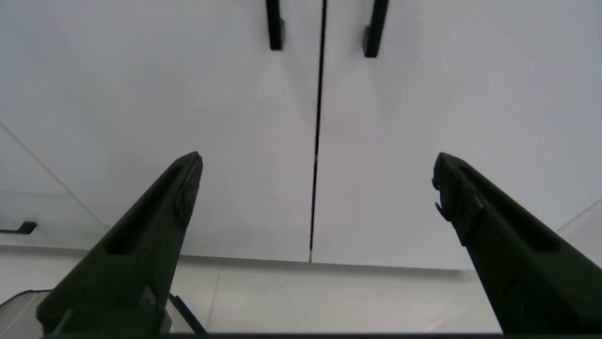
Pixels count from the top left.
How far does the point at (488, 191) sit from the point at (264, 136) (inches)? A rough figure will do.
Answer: 12 in
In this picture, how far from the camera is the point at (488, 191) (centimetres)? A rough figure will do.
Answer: 10 cm
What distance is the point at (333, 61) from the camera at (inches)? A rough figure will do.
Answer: 12 in
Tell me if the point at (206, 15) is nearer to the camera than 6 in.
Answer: no
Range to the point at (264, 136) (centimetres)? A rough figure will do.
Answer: 38 cm
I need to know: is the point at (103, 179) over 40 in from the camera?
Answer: no
